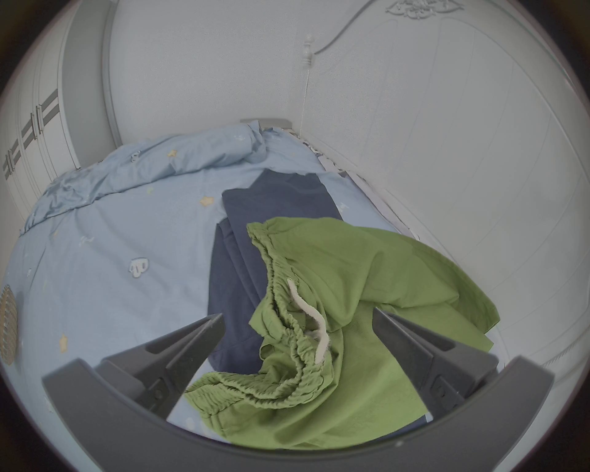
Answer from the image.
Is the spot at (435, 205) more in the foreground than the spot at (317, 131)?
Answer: yep
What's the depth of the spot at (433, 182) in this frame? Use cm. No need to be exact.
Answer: around 25cm
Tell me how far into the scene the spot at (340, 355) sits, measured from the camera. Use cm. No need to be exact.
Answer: around 13cm
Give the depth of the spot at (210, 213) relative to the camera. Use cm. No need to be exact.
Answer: around 30cm
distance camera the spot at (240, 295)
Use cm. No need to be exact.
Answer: around 19cm
